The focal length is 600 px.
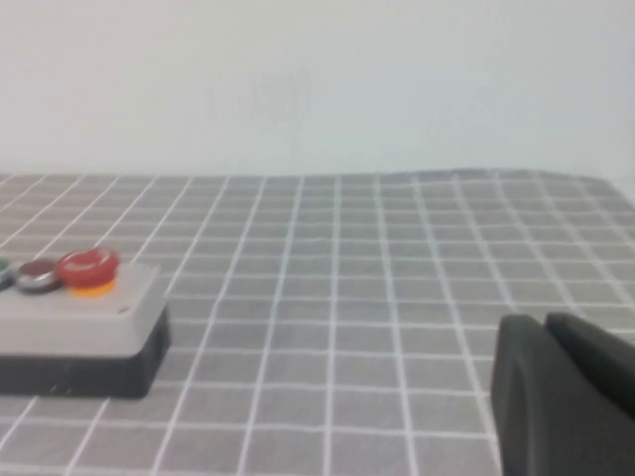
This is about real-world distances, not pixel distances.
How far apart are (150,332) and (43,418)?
8.1 cm

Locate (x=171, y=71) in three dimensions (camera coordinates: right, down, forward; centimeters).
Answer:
(-16.5, -20.7, 72.2)

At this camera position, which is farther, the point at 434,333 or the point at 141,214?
the point at 141,214

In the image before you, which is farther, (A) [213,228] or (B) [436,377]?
(A) [213,228]

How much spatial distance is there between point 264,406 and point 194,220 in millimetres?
319

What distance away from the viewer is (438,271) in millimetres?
538

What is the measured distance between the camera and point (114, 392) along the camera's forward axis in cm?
38.7

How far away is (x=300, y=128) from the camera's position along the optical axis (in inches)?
29.26

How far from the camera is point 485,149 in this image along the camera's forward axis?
2.436ft

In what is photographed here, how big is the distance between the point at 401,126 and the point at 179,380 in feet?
1.485

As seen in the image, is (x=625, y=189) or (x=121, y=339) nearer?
(x=121, y=339)

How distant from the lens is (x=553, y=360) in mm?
82

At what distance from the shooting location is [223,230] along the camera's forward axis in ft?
2.068

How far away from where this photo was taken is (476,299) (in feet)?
1.615

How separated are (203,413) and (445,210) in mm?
389

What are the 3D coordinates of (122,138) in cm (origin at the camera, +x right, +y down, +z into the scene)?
(-23.7, -13.5, 76.6)

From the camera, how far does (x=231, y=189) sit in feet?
2.429

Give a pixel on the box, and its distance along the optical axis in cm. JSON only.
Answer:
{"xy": [70, 319], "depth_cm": 36.4}
